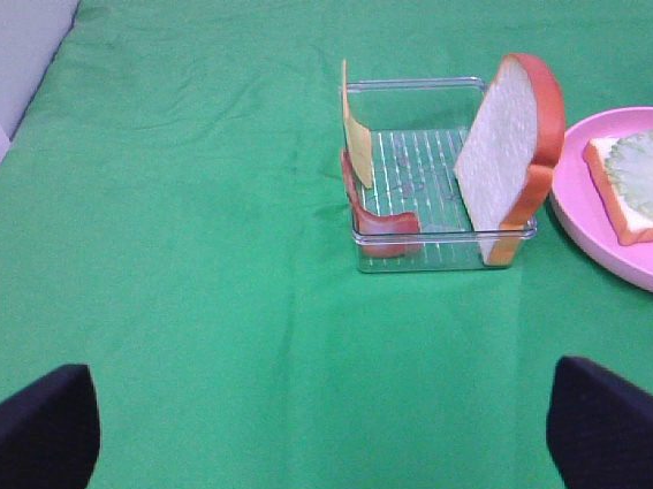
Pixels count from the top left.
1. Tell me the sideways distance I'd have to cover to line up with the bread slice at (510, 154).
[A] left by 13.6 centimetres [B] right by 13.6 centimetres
[B] right by 13.6 centimetres
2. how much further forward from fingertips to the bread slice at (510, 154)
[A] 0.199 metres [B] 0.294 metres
[B] 0.294 metres
